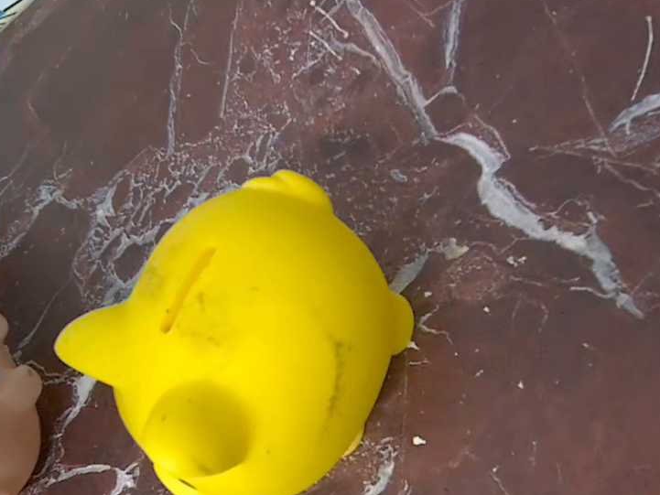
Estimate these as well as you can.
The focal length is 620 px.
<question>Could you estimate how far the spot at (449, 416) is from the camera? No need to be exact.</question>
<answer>The camera is 25 cm from the spot at (449, 416).</answer>
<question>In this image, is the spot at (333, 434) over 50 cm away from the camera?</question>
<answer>no</answer>
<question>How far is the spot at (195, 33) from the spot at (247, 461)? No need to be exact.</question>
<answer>I'd say 28 cm.</answer>
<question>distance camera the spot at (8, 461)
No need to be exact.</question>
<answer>Its depth is about 34 cm.</answer>
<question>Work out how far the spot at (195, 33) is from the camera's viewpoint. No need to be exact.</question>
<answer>About 41 cm from the camera.</answer>
